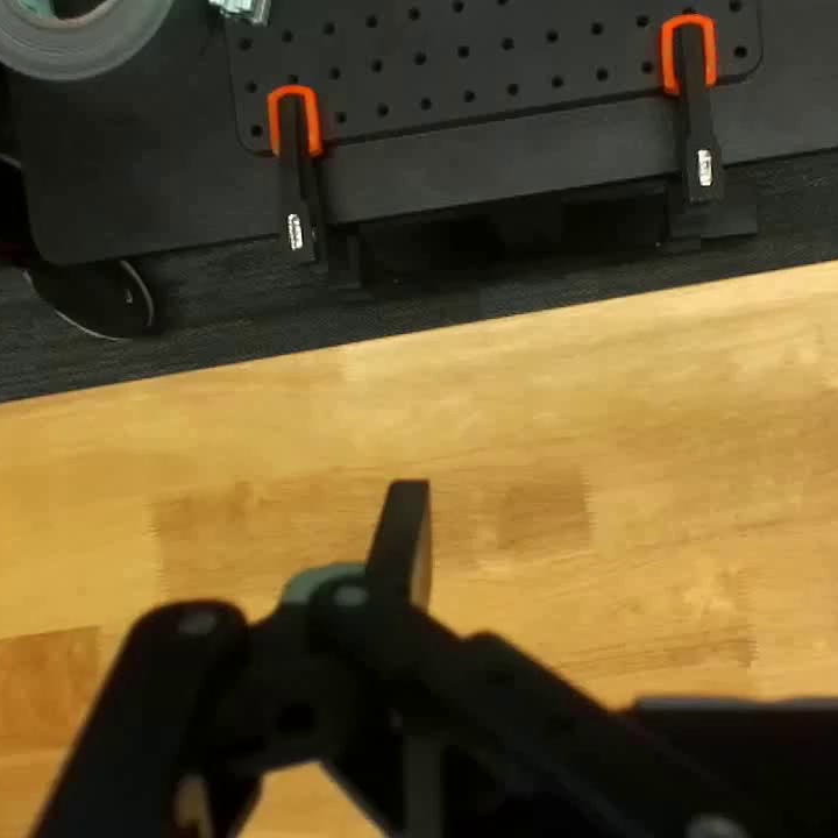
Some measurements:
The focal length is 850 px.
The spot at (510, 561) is 0.0 cm above the tabletop.
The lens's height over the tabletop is 50.0 cm.
